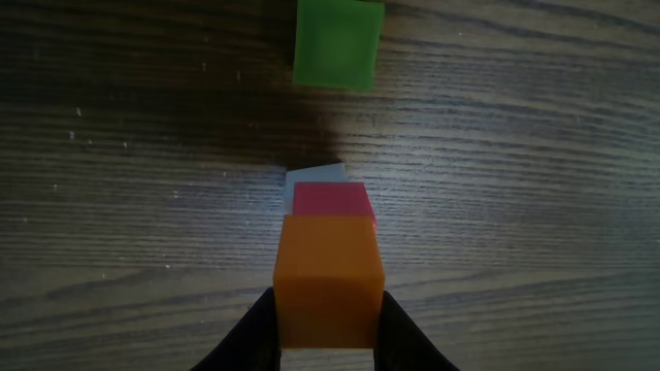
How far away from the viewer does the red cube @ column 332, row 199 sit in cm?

11.4 cm.

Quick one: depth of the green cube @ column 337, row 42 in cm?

10.0 cm.

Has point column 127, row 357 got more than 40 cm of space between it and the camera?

No.

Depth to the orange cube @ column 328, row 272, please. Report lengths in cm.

8.1 cm.

